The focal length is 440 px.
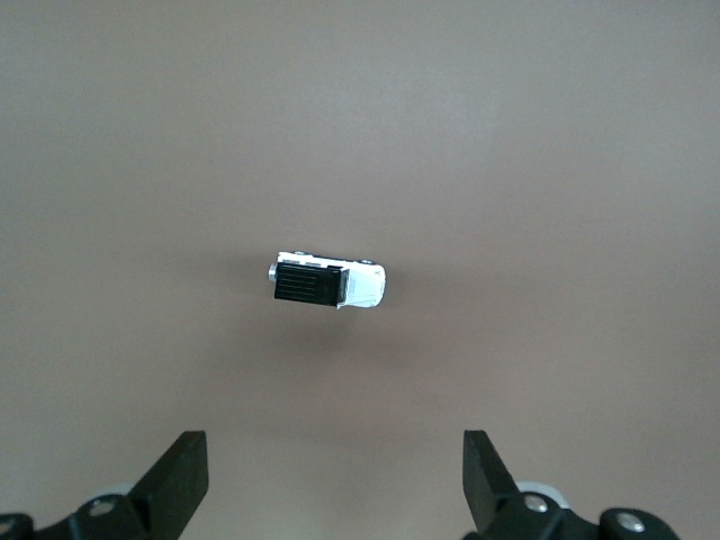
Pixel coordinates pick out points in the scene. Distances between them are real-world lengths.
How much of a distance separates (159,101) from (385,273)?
12.68 inches

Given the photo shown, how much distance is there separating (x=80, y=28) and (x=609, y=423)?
786 mm

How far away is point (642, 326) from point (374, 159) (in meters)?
0.391

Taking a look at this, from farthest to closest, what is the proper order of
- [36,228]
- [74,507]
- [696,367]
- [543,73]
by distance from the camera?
[74,507], [696,367], [36,228], [543,73]

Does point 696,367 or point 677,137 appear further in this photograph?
point 696,367

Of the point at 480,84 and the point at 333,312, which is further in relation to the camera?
the point at 333,312

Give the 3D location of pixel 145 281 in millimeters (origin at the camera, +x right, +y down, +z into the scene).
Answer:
(-265, 8, 528)

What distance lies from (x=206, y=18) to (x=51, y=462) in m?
0.597

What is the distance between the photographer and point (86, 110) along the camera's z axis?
1.596 ft

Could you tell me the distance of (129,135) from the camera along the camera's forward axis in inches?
19.37

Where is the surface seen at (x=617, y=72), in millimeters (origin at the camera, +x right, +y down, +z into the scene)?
(279, -223, 476)

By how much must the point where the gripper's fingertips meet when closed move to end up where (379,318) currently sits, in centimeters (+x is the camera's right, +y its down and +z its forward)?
(3.0, -0.8, 37.4)

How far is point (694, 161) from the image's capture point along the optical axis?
49.6cm

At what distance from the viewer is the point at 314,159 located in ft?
1.632

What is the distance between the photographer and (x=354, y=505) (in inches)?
23.40

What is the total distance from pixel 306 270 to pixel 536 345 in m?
0.302

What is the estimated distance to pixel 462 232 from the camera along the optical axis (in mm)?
514

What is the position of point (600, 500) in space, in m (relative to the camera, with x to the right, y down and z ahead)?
(0.324, 0.308, 0.591)

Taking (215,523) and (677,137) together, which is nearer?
(677,137)

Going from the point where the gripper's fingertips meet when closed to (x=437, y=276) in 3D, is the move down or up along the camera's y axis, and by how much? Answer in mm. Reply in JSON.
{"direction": "up", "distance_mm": 61}

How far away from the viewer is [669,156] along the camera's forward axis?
495mm

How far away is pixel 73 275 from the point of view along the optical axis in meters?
0.527

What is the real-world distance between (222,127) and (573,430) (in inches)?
22.70

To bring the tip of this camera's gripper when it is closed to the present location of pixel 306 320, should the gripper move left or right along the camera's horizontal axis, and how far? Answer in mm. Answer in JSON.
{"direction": "left", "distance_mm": 60}

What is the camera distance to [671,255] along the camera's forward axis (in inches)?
20.44

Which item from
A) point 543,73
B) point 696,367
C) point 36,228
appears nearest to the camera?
point 543,73

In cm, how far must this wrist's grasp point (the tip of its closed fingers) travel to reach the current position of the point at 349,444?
44.1
